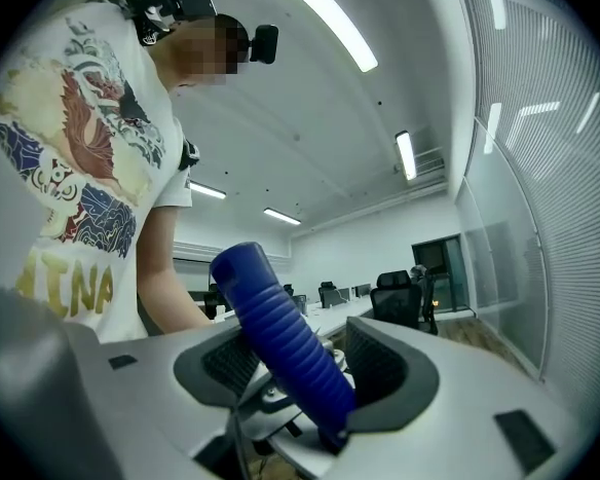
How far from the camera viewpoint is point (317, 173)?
3.31 meters

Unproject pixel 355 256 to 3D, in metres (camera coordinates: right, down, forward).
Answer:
(1.552, 0.456, 4.126)

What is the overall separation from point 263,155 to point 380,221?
3.27m

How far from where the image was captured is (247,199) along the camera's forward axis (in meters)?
4.13

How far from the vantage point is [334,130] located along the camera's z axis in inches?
93.88

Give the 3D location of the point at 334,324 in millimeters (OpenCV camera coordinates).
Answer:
(316, 778, 1304)

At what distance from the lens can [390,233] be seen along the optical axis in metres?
3.62

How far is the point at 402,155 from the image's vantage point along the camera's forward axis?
198.9 centimetres

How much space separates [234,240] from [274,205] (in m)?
1.56

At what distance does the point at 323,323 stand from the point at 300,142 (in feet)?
9.57

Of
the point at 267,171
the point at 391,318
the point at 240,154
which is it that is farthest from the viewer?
the point at 267,171

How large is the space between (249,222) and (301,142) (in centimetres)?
291.5

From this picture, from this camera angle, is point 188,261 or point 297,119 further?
point 188,261

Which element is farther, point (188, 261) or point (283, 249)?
point (283, 249)

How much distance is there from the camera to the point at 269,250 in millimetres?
5072

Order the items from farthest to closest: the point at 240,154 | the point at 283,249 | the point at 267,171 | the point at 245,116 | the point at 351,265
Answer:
the point at 283,249
the point at 351,265
the point at 267,171
the point at 240,154
the point at 245,116

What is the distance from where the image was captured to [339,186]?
152.36 inches

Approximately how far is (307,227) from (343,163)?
257.7 cm

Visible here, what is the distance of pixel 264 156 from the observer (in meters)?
2.85

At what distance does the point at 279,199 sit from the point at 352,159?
86.95 inches

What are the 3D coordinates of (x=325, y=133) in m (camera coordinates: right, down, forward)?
(0.447, -1.926, 2.445)

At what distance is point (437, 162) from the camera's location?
2.51 meters

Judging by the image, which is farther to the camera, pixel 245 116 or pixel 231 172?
pixel 231 172
